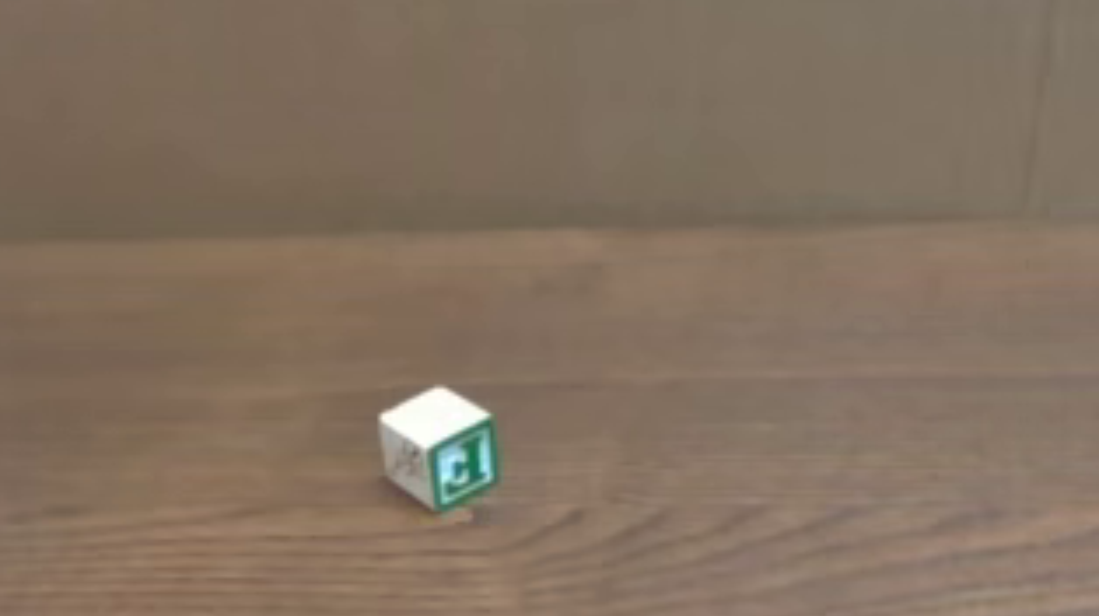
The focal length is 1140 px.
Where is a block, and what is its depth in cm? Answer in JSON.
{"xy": [435, 428], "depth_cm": 39.5}
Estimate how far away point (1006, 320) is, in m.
0.508
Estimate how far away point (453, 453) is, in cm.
39.6
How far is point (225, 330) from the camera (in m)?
0.539
